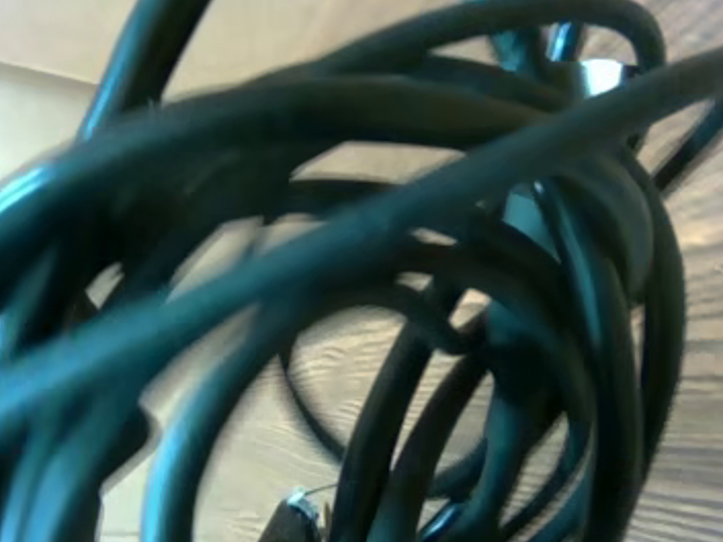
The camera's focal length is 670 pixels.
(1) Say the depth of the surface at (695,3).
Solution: around 233 mm
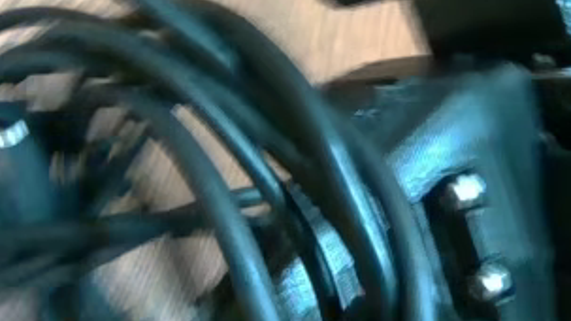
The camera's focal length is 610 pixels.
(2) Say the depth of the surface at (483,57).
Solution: around 144 mm
